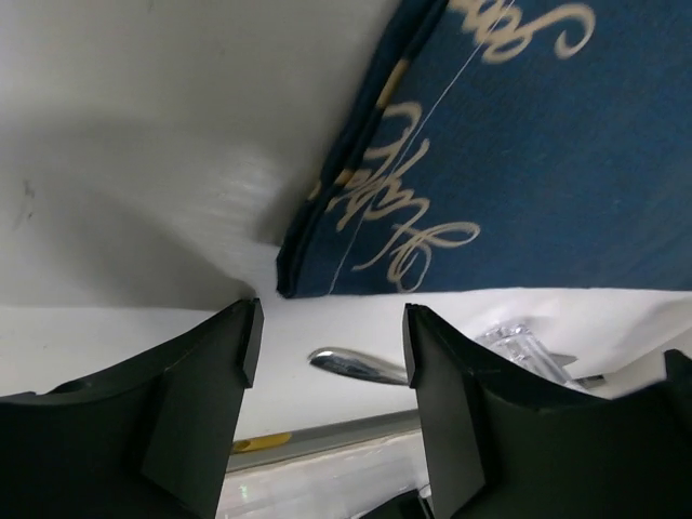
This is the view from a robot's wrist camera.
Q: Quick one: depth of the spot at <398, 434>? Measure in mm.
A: 389mm.
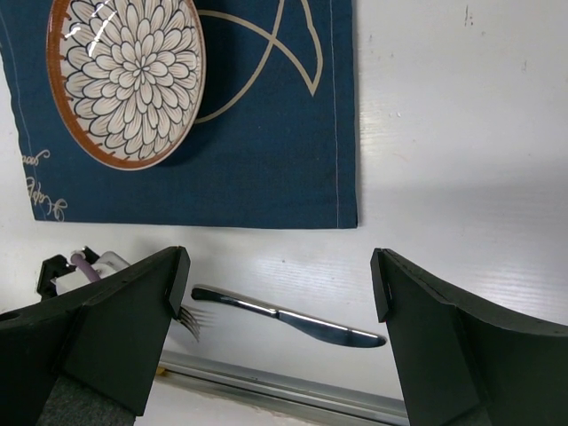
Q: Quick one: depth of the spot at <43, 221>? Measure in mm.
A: 493mm.
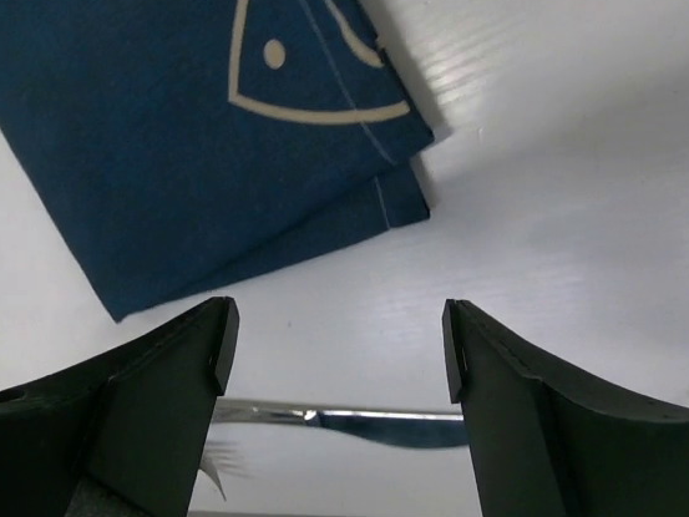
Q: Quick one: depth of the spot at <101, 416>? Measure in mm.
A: 80mm.
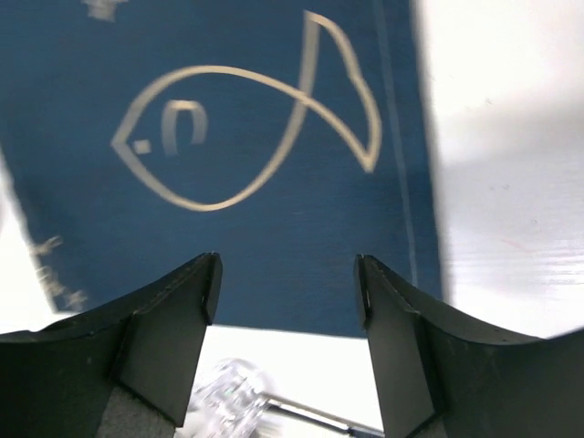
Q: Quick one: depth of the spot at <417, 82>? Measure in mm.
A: 200mm.
